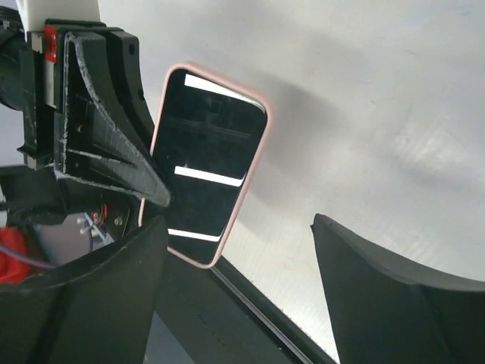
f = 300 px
Is the fingertip distance to the pink phone case at (192, 67) shorter than 2 inches? Yes or no? No
